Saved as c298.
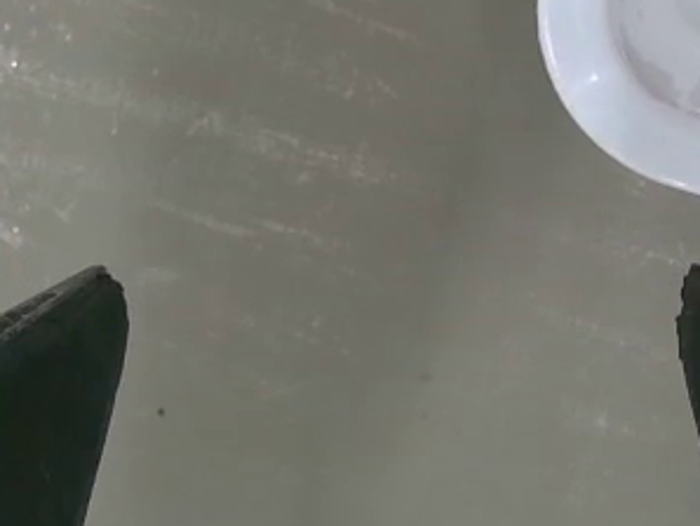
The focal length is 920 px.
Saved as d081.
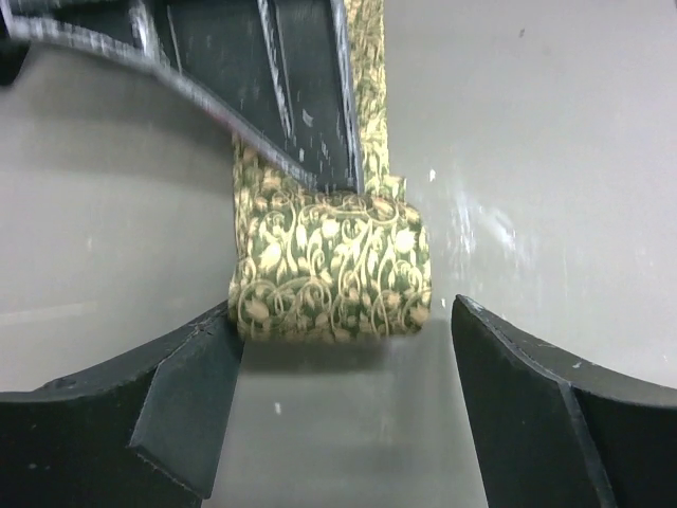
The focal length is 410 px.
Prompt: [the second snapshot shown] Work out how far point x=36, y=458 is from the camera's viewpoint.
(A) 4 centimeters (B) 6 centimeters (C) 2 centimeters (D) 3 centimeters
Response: B

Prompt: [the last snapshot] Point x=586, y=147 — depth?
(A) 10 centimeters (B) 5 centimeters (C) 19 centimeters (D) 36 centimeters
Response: C

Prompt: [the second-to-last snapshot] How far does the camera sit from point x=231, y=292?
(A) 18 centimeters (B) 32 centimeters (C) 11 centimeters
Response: B

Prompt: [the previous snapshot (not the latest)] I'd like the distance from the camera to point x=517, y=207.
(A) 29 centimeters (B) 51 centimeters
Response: A

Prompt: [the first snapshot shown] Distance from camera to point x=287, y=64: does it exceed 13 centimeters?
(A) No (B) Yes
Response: B

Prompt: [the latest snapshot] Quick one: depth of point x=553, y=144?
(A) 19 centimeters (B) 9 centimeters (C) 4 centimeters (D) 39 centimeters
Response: A

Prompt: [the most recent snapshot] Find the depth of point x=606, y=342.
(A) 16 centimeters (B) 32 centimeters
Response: A

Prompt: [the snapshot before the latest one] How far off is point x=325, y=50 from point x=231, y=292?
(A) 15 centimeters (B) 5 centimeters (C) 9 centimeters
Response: C

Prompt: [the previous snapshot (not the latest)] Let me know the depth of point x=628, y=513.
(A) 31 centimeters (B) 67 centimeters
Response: A

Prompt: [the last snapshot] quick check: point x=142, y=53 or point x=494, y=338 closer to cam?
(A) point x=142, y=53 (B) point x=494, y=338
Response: B

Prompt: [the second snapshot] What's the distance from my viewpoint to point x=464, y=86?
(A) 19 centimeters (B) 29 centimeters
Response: A

